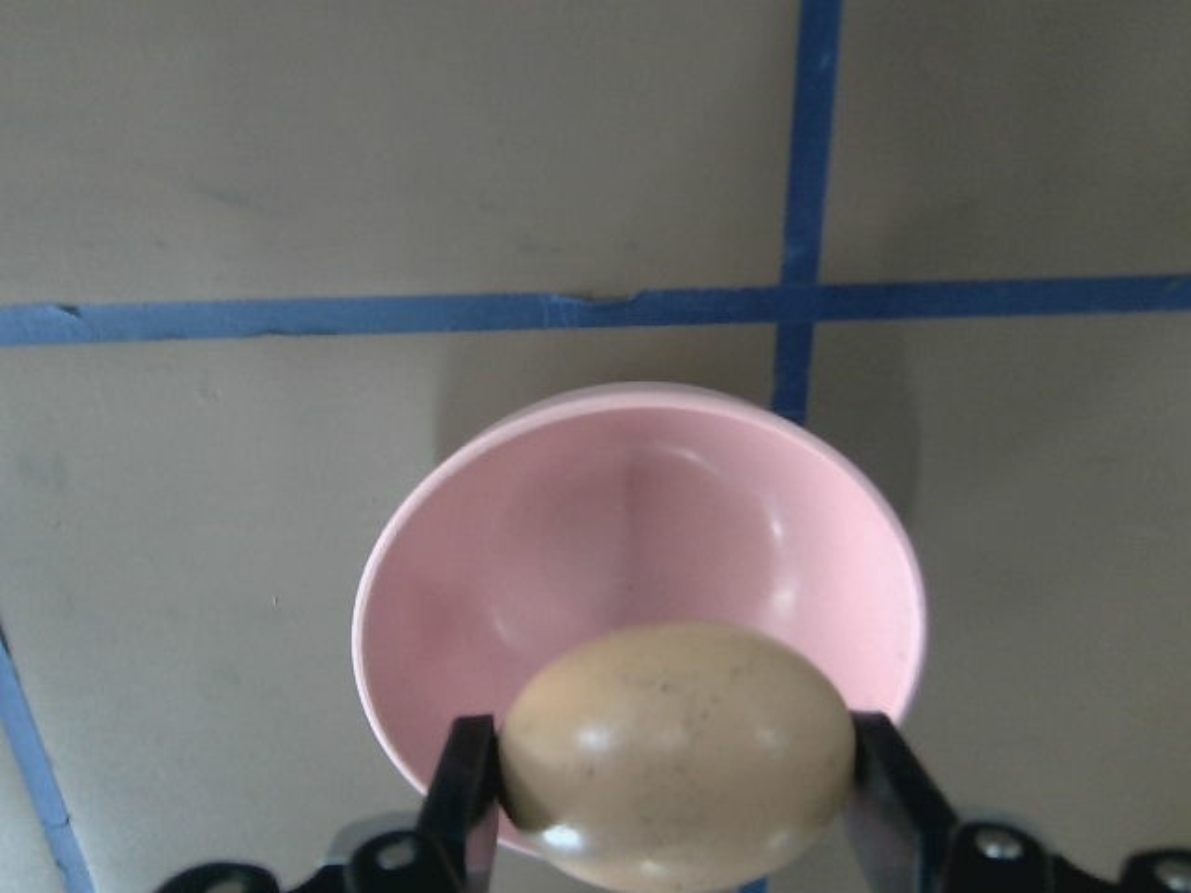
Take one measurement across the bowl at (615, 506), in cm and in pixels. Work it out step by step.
True span ~ 12.5 cm
Opposite edges: (355, 612), (903, 530)
Span in the image = sqrt((903 - 355)**2 + (612 - 530)**2) = 554 px
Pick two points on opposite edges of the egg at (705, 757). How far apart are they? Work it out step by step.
True span ~ 5.7 cm
Opposite edges: (499, 757), (853, 757)
Span in the image = 853 - 499 = 354 px
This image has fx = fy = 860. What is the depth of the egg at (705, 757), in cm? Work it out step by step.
Distance = focal length * true span / span in the image = 860 * 5.7 / 354 = 13.8 cm
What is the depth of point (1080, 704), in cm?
28.1
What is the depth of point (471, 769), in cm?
13.4
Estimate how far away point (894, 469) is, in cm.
24.6
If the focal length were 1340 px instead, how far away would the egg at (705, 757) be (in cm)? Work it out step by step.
Distance = focal length * true span / span in the image = 1340 * 5.7 / 354 = 21.6 cm
